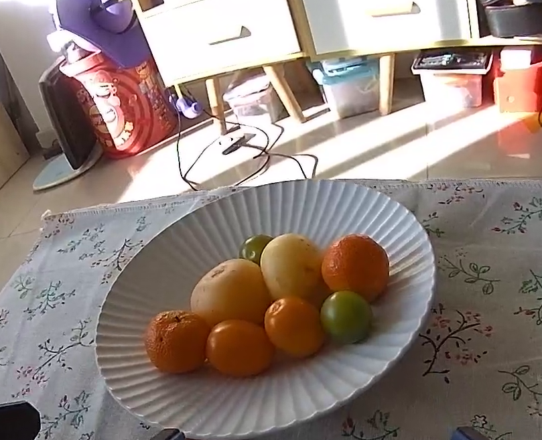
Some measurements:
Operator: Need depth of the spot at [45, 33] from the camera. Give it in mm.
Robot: about 1580 mm
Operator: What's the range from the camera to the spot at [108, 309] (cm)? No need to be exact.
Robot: about 31 cm
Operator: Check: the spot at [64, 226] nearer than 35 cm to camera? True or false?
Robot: false
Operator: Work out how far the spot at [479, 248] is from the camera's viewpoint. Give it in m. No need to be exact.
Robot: about 0.32 m
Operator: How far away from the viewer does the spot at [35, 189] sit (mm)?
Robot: about 1558 mm
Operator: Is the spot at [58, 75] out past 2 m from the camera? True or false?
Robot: false
